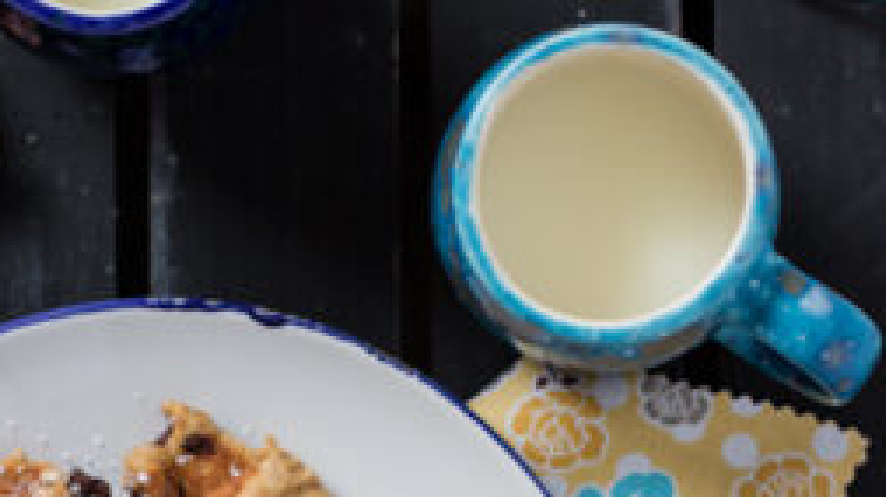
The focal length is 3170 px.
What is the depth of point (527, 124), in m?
0.82
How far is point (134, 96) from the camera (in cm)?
85.7
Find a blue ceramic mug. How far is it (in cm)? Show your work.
Pixel: (632, 215)
Endpoints: (464, 103), (866, 376)
Apparent span = sqrt((866 - 464)^2 + (376 - 103)^2) = 486 px
Actual span ≈ 12.5 cm
Distance = focal length * actual span / apparent span = 3170 * 12.5 / 486 = 81.5 cm
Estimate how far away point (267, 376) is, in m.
0.83
